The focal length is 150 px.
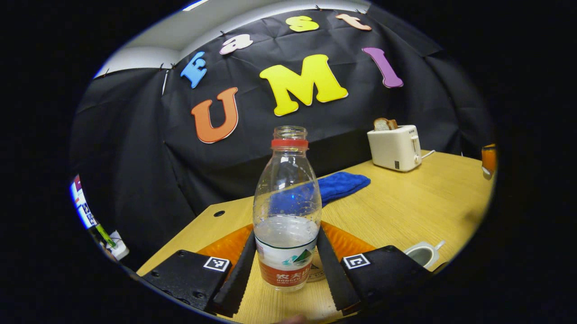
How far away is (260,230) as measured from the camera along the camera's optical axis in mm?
99

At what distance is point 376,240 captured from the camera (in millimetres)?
178

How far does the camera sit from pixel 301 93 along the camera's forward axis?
52.2 cm

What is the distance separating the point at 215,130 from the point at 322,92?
0.52 meters

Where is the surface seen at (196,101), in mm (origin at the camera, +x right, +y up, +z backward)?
(-506, 404, -610)

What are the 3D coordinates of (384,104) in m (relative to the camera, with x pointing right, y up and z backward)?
(0.446, 0.320, -0.501)

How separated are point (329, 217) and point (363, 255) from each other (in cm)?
25.2

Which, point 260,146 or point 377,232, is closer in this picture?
point 377,232

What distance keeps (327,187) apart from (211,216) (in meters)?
0.44

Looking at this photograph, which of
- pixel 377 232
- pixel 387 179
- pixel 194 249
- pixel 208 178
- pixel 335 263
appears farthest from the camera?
pixel 208 178

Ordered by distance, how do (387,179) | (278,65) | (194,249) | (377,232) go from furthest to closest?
(278,65)
(387,179)
(194,249)
(377,232)

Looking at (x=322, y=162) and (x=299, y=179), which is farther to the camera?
(x=322, y=162)

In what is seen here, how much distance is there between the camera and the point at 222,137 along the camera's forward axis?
60.7cm

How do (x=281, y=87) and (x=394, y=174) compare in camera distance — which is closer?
(x=394, y=174)

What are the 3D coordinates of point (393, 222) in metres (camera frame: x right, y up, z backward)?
(0.200, -0.122, -0.199)

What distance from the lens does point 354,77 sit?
0.49 meters

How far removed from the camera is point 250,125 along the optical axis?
1.901 ft

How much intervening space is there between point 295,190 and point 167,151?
0.87 m

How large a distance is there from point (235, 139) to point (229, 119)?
120mm

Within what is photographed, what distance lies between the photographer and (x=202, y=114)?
61.0cm

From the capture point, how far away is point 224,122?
600 millimetres

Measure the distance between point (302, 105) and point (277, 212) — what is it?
0.54 meters

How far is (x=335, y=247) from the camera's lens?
8.6cm
